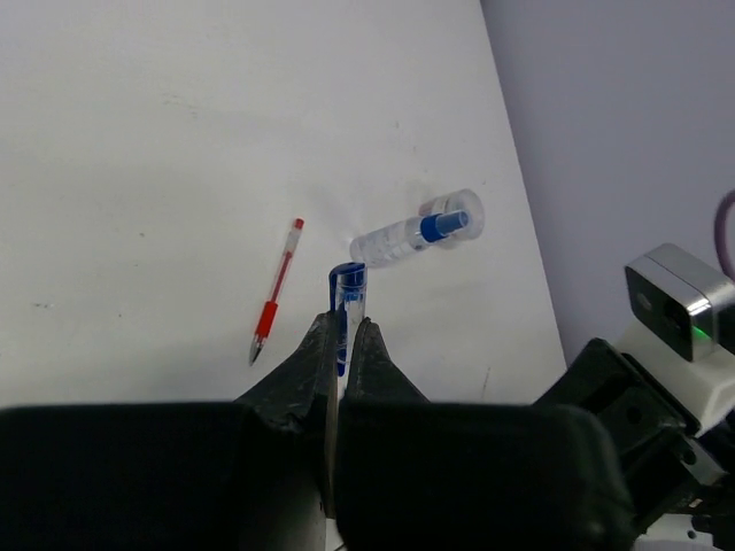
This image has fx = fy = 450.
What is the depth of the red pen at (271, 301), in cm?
40.0
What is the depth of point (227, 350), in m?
0.346
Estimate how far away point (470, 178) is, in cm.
62.8
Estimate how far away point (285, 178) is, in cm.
41.4
